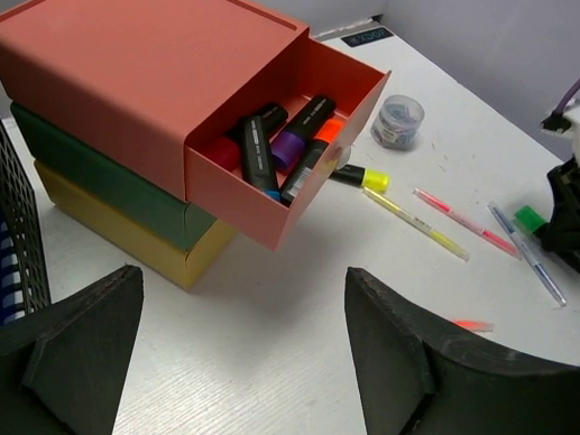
**Question:** Tell which is farther away: point (239,117) or point (347,368). Answer in a sentence.
**Answer:** Comparing point (347,368) and point (239,117), the more distant object is point (347,368).

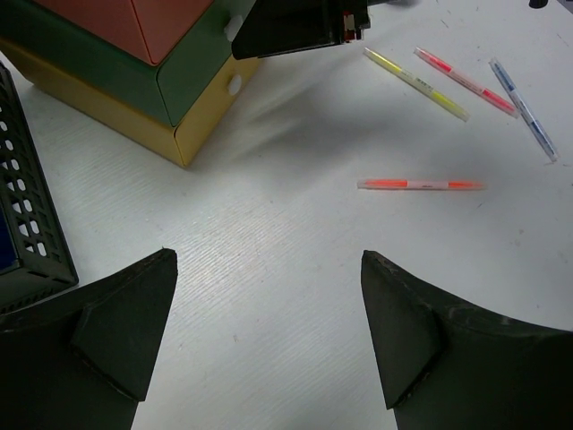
**Question:** Tell which is farther away: point (22,126) or point (518,14). Answer in a sentence.
**Answer:** Comparing point (518,14) and point (22,126), the more distant object is point (518,14).

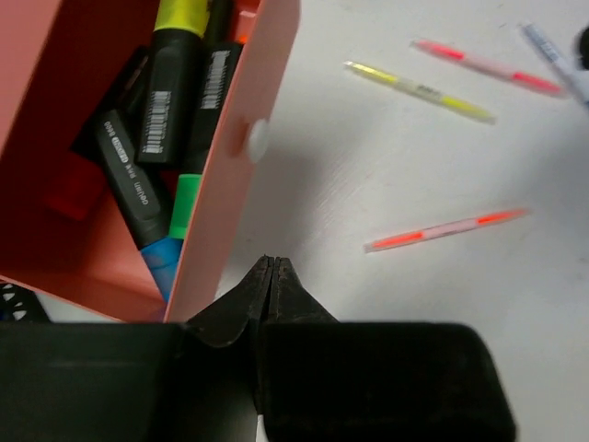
**Question:** Tell which is farther away: point (371,188) or point (205,41). Answer in a sentence.
**Answer:** Comparing point (205,41) and point (371,188), the more distant object is point (371,188).

